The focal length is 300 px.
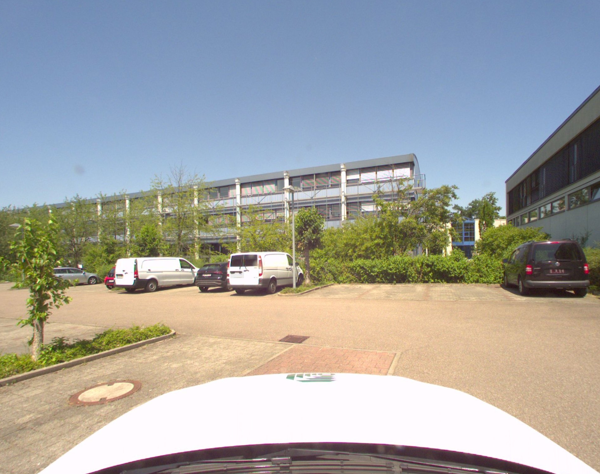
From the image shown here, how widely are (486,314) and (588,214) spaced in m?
14.4

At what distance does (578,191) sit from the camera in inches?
716

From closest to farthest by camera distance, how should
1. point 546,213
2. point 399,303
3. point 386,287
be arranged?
point 399,303 < point 386,287 < point 546,213

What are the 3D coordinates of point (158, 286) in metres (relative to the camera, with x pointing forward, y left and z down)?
(16.73, 7.86, 2.74)

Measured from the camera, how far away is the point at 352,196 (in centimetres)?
2859

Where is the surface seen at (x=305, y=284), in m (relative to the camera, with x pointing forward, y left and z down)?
(14.42, -0.27, 2.31)

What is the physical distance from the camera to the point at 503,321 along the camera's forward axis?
21.2ft

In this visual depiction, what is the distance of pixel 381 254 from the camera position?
1678 cm

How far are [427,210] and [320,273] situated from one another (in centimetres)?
783

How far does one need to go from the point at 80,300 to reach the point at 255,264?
8.67m

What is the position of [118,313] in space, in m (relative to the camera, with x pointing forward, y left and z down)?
(10.08, 6.09, 2.55)

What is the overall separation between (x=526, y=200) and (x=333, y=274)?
22623 millimetres

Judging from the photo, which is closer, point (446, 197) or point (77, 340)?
point (77, 340)

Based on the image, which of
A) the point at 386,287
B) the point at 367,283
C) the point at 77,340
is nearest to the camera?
the point at 77,340

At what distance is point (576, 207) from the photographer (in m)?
17.5

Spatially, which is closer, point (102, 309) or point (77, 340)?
point (77, 340)

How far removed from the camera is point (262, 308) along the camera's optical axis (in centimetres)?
954

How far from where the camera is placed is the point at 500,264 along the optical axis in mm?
14018

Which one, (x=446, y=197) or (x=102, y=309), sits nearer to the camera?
(x=102, y=309)

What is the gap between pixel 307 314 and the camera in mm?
8368

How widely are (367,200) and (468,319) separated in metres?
21.8

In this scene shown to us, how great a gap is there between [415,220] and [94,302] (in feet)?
57.2

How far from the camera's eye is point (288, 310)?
30.1 ft
